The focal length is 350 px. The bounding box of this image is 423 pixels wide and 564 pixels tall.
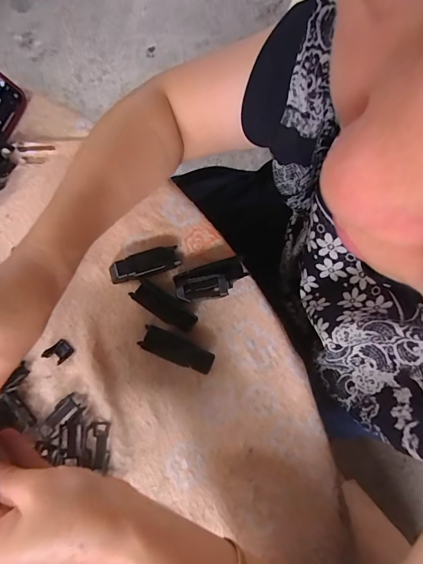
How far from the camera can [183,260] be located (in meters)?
0.338

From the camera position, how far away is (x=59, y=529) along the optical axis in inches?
7.43

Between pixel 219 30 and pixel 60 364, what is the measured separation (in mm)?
1566

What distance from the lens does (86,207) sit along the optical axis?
266mm

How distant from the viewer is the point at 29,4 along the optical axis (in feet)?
4.175

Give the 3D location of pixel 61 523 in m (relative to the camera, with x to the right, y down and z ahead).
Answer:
(-0.082, 0.131, 0.190)

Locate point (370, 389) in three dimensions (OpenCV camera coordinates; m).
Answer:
(0.134, 0.091, 0.294)

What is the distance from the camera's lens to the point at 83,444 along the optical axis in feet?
0.979

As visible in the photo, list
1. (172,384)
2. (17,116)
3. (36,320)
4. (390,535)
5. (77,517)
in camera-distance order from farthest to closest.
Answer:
(390,535) → (17,116) → (172,384) → (36,320) → (77,517)

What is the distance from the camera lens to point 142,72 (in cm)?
133.4

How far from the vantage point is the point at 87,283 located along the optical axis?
336 millimetres

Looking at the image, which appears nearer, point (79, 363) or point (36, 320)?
point (36, 320)

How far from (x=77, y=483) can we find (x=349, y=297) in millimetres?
254

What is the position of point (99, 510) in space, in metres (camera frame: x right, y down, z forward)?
(-0.063, 0.128, 0.196)

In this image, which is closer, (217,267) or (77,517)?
(77,517)

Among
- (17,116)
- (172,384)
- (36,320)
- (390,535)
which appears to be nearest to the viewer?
(36,320)

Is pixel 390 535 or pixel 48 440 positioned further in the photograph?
pixel 390 535

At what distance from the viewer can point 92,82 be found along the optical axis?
4.115 ft

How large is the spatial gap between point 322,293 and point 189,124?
20.2 cm

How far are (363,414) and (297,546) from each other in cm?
11.5

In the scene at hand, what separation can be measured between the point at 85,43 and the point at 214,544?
154.9cm

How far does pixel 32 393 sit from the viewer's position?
31.4 cm

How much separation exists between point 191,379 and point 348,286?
165 millimetres
